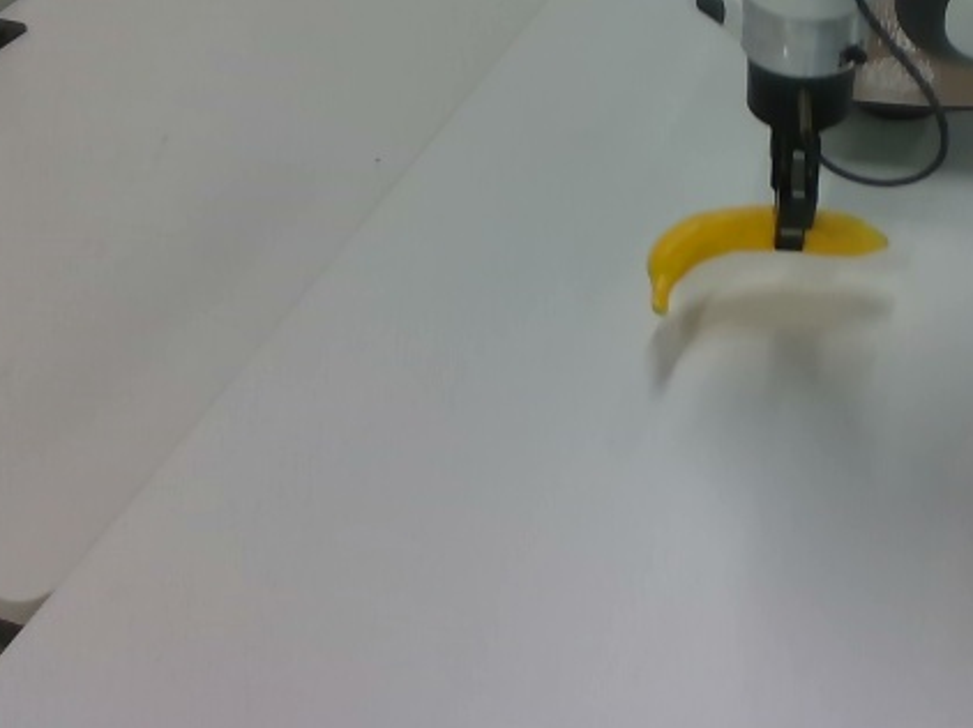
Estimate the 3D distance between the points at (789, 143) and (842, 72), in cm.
6.3
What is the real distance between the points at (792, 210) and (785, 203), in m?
0.015
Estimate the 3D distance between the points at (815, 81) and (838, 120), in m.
0.044
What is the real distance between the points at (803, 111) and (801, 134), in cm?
2.0
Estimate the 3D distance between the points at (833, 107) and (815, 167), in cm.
6.4
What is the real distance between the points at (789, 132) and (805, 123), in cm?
1.4
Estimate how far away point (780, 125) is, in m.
0.966
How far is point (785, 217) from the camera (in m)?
0.998
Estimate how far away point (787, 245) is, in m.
1.053
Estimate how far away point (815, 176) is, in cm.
101.1
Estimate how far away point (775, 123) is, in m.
0.967
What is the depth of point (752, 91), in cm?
97.1
